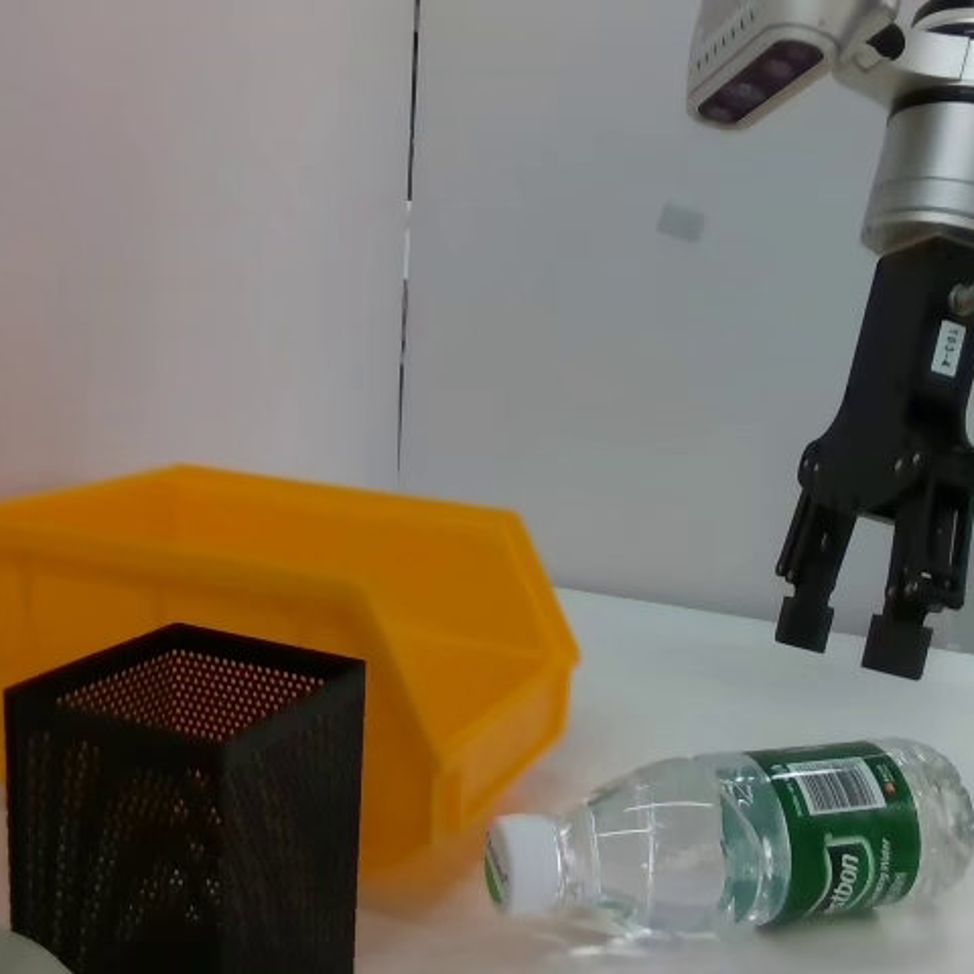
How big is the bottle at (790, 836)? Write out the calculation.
Real size: about 18.2 cm
Edges: (485, 862), (972, 821)
Size in pixels = sqrt((972 - 485)^2 + (862 - 821)^2) = 489 px
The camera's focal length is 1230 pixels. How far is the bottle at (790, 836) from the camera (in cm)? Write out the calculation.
Depth = focal length * real size / size in pixels = 1230 * 18.2 / 489 = 45.8 cm
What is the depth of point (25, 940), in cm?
32.5
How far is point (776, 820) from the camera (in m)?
0.43
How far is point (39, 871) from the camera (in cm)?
33.8
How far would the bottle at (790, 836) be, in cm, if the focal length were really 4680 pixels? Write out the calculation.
Depth = focal length * real size / size in pixels = 4680 * 18.2 / 489 = 174.2 cm
